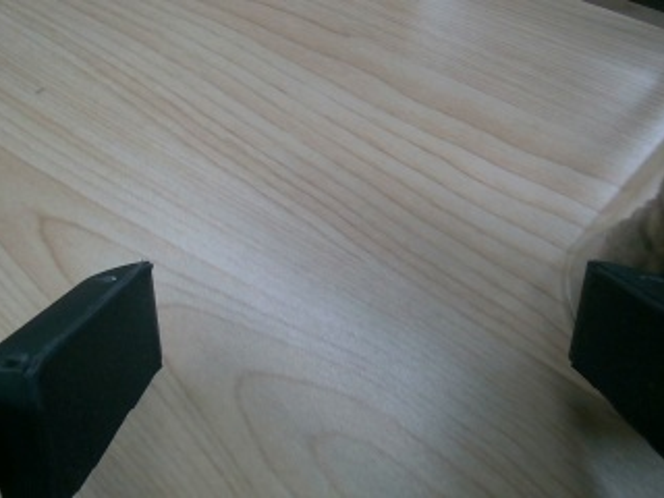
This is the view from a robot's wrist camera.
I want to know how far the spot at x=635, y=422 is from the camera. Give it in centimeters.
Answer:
The depth is 7.6 cm.
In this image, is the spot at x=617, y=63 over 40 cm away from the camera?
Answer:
No
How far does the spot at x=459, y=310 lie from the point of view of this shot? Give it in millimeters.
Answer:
116 mm, roughly.
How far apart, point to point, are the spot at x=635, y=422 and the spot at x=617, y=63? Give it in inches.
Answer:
roughly 6.1 in
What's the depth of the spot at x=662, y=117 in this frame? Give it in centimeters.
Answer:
Somewhere near 15.9 cm.
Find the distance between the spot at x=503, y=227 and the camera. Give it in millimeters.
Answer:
That's 131 mm.
